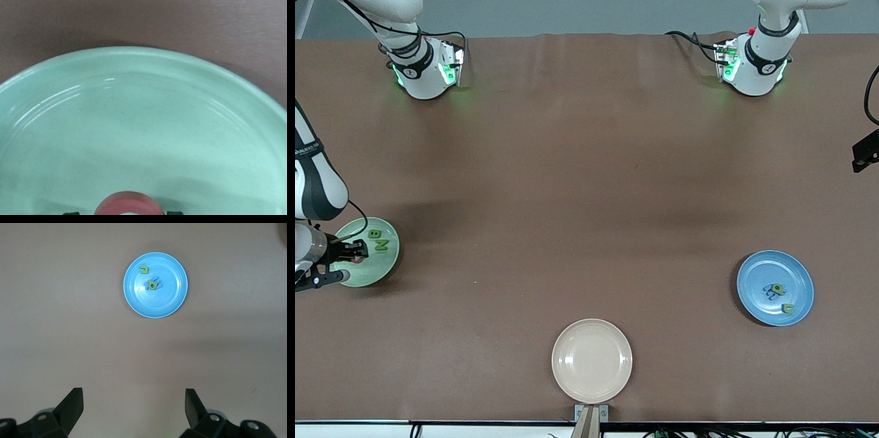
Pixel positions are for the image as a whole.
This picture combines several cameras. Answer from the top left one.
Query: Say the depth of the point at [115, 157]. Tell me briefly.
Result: Roughly 0.185 metres from the viewpoint.
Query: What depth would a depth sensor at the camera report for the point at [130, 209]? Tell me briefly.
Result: Looks like 0.146 metres.
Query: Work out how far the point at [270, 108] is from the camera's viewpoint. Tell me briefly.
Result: Roughly 0.150 metres from the viewpoint.
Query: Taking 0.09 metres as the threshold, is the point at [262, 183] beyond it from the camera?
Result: yes
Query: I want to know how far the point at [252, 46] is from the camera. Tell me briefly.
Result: Estimated at 0.168 metres.
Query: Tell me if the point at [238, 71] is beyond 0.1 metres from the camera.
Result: yes
